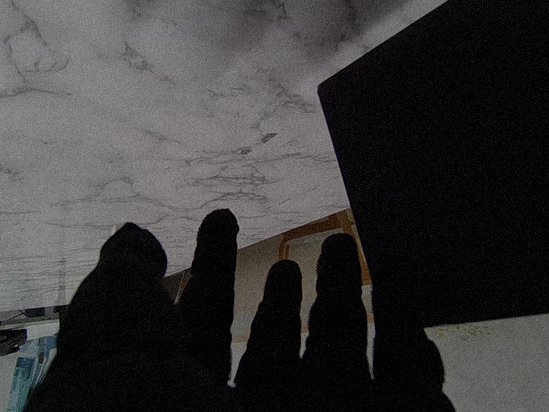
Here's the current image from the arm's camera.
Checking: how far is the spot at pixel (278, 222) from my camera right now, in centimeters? 48.8cm.
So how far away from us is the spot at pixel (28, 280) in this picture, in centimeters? 51.4cm.
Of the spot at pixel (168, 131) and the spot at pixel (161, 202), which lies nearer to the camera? The spot at pixel (168, 131).
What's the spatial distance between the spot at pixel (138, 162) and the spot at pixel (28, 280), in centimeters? 45.6cm.
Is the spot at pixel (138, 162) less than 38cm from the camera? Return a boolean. True
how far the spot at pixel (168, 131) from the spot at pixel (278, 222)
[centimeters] 30.2cm.
